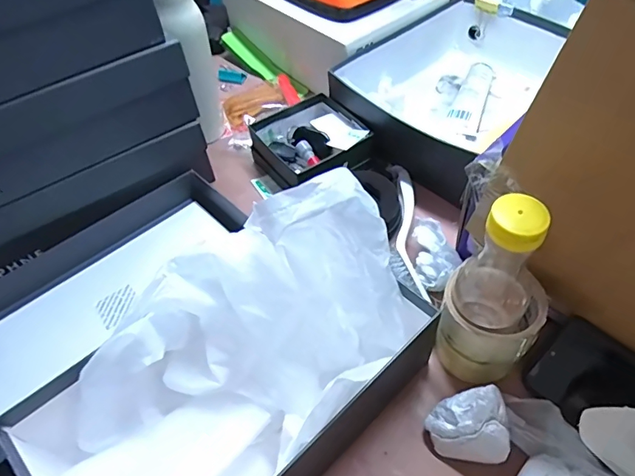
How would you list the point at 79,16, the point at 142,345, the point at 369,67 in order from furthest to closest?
the point at 369,67
the point at 79,16
the point at 142,345

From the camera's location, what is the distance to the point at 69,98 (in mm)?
460

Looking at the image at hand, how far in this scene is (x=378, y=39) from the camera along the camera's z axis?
2.126 feet

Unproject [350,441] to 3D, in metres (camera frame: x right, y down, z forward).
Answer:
(0.029, 0.174, 0.400)

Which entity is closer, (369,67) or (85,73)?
(85,73)

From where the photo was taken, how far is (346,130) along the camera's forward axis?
60.5cm

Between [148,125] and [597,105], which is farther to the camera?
[148,125]

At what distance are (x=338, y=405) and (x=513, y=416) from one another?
0.167m

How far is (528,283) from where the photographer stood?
0.374 m

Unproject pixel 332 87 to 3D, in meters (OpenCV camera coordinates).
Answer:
(0.021, -0.201, 0.626)

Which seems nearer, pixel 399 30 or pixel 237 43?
pixel 399 30

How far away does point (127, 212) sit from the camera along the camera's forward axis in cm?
55.6

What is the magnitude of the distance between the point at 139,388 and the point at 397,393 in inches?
8.90

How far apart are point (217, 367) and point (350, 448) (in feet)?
0.438

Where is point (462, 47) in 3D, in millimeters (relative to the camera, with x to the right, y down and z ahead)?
(258, -340, 812)

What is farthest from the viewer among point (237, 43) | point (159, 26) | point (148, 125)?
point (237, 43)

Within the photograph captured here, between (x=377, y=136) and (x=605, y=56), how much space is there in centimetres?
34.8

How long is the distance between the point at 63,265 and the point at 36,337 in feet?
0.319

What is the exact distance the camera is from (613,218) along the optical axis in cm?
31.9

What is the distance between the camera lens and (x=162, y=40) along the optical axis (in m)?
0.484

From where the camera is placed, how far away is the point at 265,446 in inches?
14.70

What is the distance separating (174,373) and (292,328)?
0.125 metres

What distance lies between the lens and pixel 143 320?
36.2cm
